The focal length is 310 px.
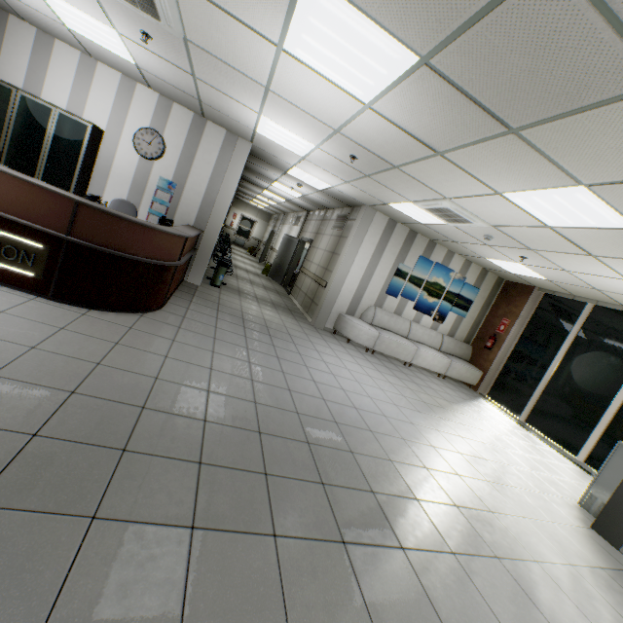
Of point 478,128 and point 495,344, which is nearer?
point 478,128

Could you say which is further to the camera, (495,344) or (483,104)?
(495,344)

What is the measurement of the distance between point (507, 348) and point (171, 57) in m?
9.62

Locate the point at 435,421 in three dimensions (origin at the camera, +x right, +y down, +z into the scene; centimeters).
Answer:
(205, 181, 514)

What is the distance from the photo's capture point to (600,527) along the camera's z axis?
12.3 ft

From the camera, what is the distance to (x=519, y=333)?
28.0 ft

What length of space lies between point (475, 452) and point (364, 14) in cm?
521

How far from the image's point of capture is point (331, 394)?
437cm

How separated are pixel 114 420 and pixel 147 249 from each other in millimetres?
2377

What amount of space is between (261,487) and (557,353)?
26.7 ft

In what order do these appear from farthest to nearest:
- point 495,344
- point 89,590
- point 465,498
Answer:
point 495,344 → point 465,498 → point 89,590

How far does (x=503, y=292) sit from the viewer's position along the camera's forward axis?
9211 mm

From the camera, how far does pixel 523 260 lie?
639 centimetres

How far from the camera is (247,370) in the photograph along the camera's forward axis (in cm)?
398

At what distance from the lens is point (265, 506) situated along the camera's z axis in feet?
6.88

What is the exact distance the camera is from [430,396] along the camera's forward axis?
6434 mm

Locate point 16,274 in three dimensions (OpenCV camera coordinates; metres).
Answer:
(-3.23, -0.41, 3.40)

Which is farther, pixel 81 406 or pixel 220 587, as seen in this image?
pixel 81 406

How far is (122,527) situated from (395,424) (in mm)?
3476

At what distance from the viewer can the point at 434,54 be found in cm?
223

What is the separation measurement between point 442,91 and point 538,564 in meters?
4.13

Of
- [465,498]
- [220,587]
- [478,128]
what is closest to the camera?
[220,587]

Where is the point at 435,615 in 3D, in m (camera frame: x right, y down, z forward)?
(0.74, 1.82, 1.86)
